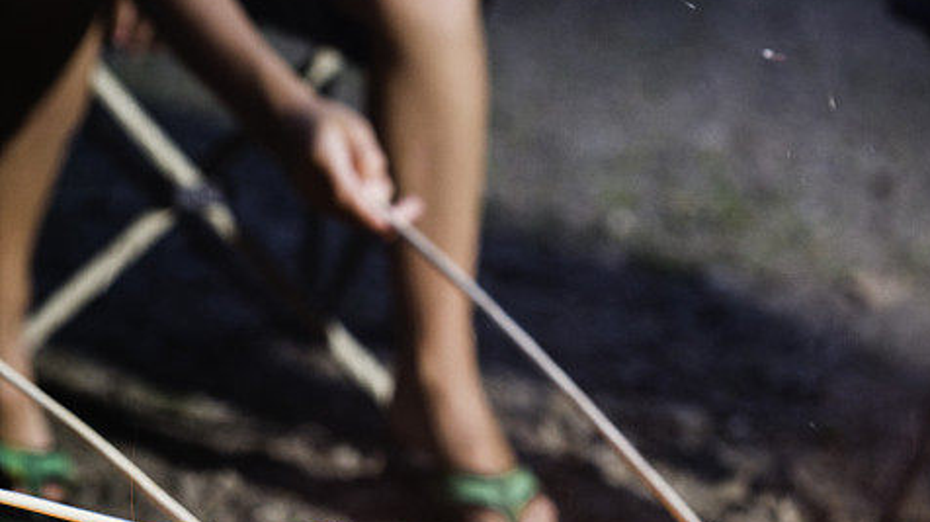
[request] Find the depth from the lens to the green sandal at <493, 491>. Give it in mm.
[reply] ~1856 mm
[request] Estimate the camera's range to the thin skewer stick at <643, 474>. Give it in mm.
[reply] ~1240 mm
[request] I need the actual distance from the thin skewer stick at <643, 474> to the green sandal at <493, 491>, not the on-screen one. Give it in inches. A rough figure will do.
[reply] ~25 in
